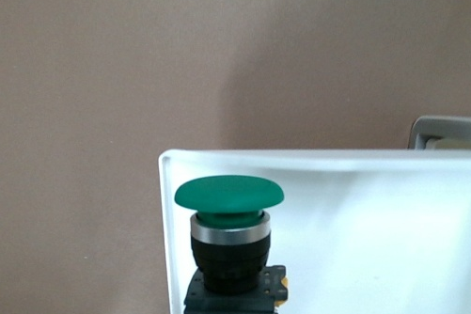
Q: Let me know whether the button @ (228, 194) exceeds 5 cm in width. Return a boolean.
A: False
